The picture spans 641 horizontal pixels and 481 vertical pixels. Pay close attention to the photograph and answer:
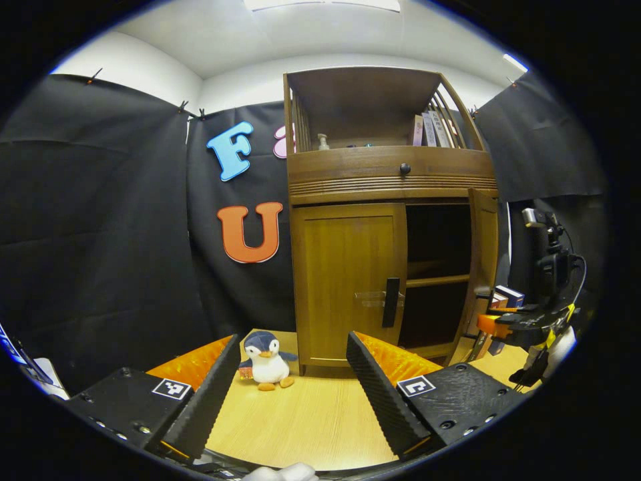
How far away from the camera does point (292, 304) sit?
0.947 m

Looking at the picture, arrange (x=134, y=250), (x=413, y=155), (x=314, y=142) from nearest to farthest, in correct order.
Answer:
1. (x=413, y=155)
2. (x=134, y=250)
3. (x=314, y=142)

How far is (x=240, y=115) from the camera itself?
874 millimetres

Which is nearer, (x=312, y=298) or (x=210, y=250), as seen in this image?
(x=312, y=298)

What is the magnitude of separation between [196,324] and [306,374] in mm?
604

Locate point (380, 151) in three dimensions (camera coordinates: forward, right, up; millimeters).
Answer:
(457, 149, 238)

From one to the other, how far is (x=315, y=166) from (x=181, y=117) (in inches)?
36.09

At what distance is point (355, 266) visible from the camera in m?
0.494

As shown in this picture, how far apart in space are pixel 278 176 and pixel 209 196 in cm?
34.5

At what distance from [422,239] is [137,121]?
4.326ft

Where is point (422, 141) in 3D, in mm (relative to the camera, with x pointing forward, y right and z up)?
(638, 382, 405)

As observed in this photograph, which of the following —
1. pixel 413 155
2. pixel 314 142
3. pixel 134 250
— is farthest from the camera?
pixel 314 142

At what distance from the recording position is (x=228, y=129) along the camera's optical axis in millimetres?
878

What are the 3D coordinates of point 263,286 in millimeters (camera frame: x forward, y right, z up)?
(939, -261, -241)

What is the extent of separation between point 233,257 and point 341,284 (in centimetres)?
61.7

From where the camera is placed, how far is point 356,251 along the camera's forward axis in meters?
0.490

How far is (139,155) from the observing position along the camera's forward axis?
0.574 meters

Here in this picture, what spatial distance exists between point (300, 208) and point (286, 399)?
61.7 cm

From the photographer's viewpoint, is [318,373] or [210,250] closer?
[318,373]

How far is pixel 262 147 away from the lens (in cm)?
89.7

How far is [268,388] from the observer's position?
0.497 meters

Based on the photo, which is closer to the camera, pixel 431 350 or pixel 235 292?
pixel 431 350

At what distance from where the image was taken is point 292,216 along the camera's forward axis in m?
0.498
